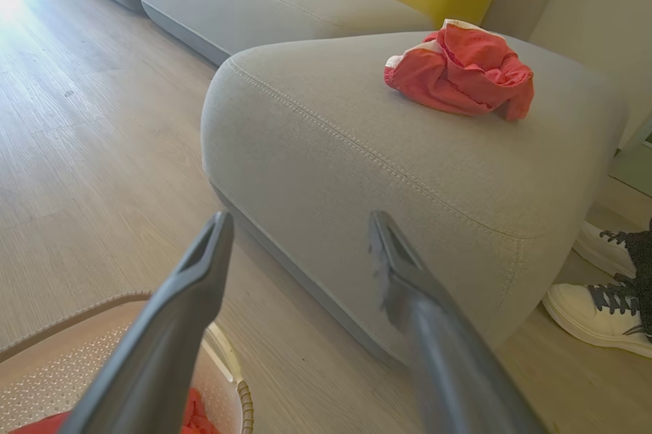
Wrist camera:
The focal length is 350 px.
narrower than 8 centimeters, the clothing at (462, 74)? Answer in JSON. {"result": false}
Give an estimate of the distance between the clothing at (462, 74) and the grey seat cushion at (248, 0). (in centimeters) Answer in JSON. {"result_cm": 84.3}
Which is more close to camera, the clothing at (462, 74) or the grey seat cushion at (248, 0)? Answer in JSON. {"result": "clothing"}
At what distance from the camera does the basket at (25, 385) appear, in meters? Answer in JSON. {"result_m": 0.362}
